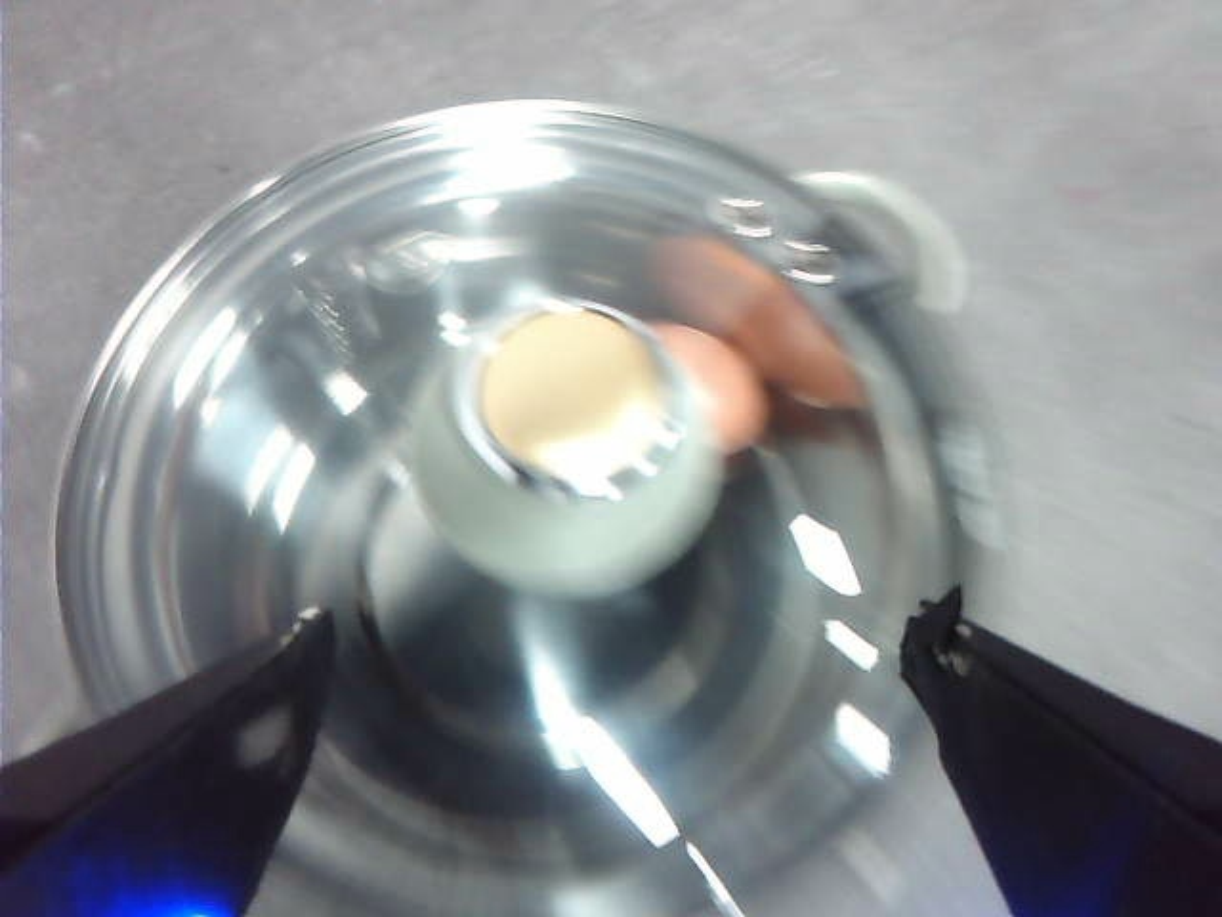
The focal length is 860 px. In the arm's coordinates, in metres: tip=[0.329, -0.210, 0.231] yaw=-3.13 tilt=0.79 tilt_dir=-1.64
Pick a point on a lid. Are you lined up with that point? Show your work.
Lid: at (646, 736)
Where the gripper would land, going straight down: (580, 762)
Gap right in the image ≈ 0.023 m
Gap up in the image ≈ 0.009 m
Image right, in the arm's axes = (cos(yaw), sin(yaw)) = (cos(-3.13), sin(-3.13)) = (-1.000, -0.012)
Image up, in the arm's axes = (-sin(yaw), cos(yaw)) = (0.012, -1.000)
Move = gap right × image right + gap up × image up = 0.023 × (-1.000, -0.012) + 0.009 × (0.012, -1.000) = (-0.023, -0.009) m
Goal = tip + move = (0.329, -0.210) + (-0.023, -0.009) = (0.306, -0.219) m
Length of the move = √((-0.023)² + (-0.009)²) = 0.025 m
Lined up (within 0.02 m)? 0.025 ≥ 0.02, so no
